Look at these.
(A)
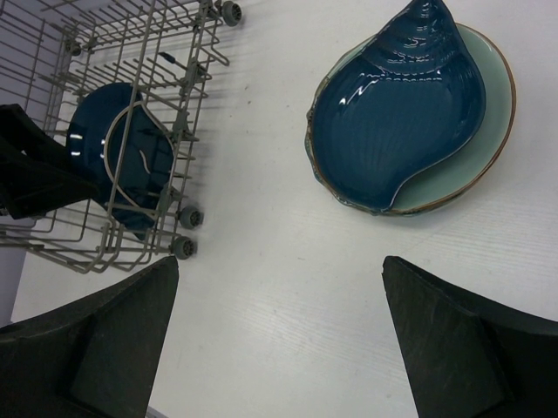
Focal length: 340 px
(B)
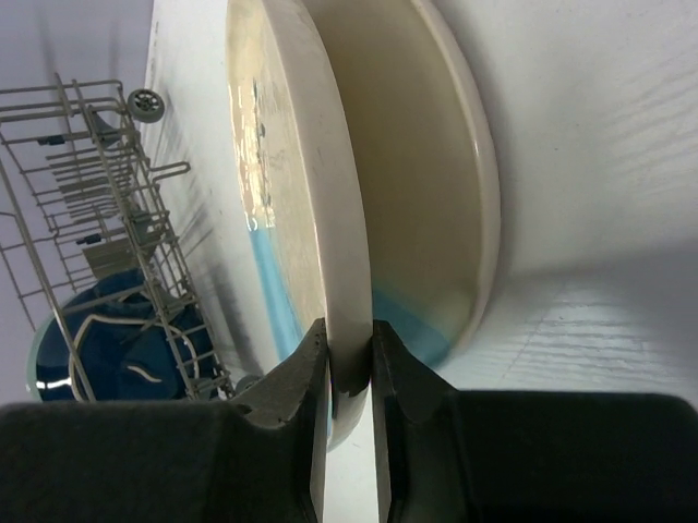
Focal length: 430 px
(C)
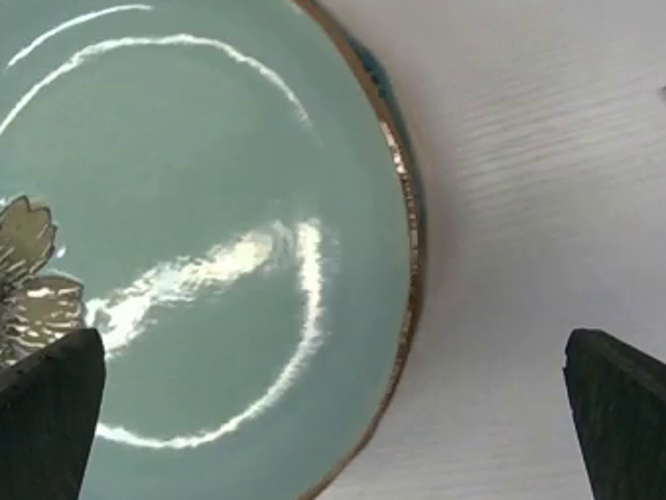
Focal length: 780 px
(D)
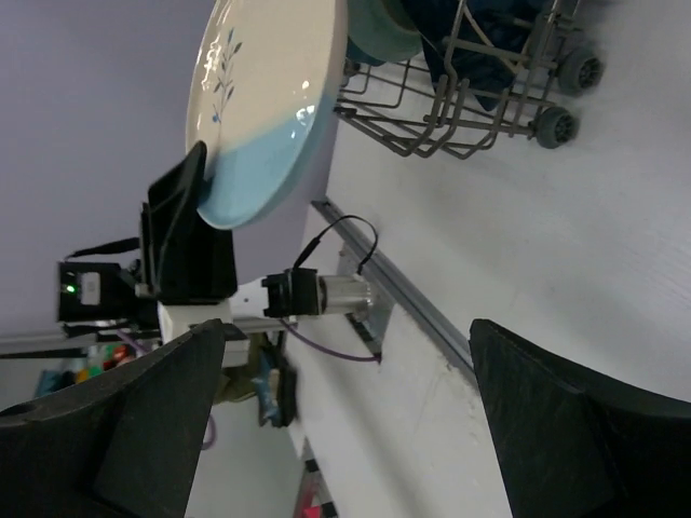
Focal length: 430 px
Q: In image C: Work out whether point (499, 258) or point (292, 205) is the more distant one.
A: point (499, 258)
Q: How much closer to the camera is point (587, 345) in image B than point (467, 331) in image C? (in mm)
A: 153 mm
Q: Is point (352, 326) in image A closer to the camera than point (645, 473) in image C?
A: no
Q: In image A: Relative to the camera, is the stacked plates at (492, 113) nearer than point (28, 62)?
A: yes
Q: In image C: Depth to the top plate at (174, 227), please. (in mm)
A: 258 mm
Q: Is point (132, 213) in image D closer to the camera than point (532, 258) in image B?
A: no
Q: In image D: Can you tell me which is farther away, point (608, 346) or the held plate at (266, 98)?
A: point (608, 346)
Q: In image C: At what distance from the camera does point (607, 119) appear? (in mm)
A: 270 mm
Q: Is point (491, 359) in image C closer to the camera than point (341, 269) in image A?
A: yes
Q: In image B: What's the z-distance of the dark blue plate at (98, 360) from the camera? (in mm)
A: 406 mm
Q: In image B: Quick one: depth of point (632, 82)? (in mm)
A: 104 mm
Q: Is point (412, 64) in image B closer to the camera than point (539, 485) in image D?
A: no
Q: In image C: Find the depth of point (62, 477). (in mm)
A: 129 mm
